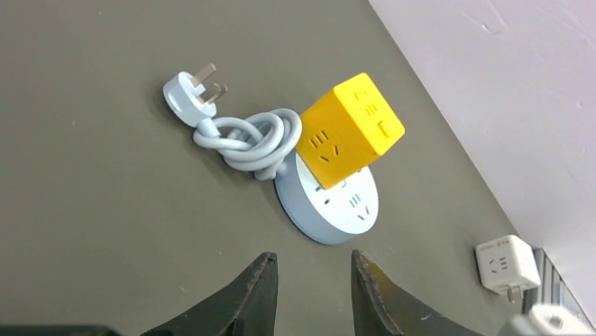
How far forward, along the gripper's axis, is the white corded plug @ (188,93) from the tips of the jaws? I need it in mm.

Around 151 mm

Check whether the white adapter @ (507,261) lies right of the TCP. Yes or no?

Yes

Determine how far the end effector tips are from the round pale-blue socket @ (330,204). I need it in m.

Around 0.174 m

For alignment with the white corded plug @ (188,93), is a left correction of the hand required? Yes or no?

Yes

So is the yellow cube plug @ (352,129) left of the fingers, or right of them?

Right

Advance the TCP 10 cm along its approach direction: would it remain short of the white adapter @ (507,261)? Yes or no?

Yes

